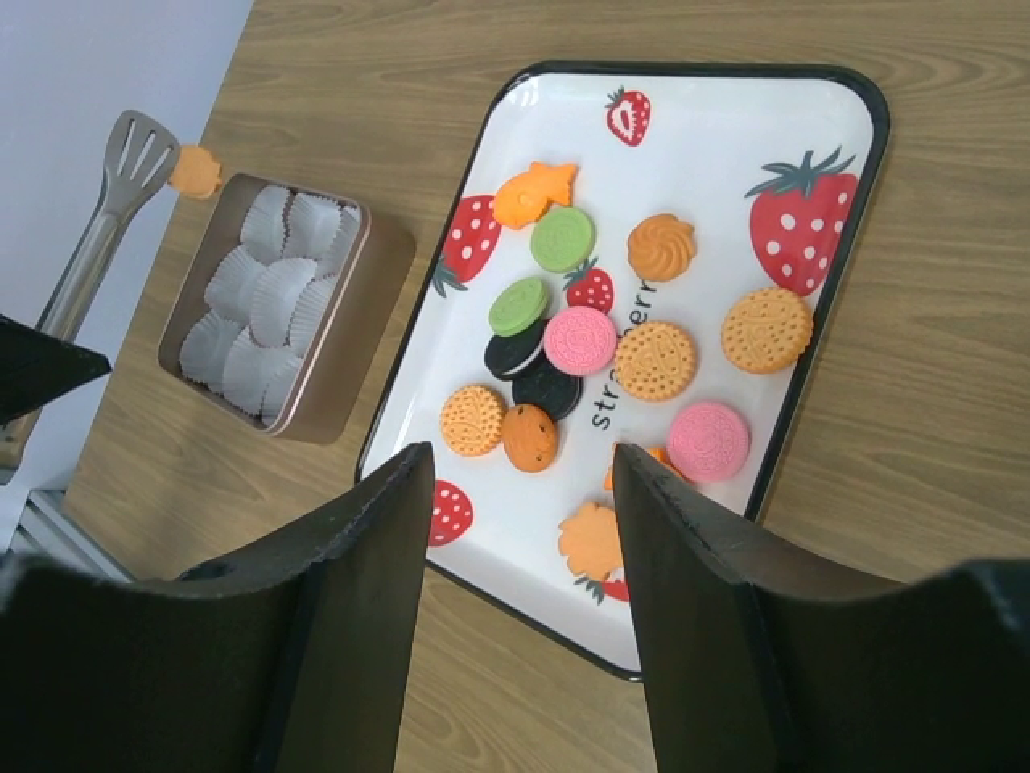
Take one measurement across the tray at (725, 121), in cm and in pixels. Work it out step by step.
Actual span ≈ 35.5 cm
Edge pixels: (513, 611), (715, 64)
Span in pixels = √((715 − 513)² + (611 − 64)²) = 583 px
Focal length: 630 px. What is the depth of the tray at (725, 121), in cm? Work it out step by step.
Depth = focal length × actual span ÷ span in pixels = 630 × 35.5 ÷ 583 = 38.4 cm
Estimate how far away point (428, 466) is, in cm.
14.1
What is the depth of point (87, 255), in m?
0.41
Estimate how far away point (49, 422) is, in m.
0.68
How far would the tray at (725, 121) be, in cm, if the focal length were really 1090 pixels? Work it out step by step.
Depth = focal length × actual span ÷ span in pixels = 1090 × 35.5 ÷ 583 = 66.4 cm
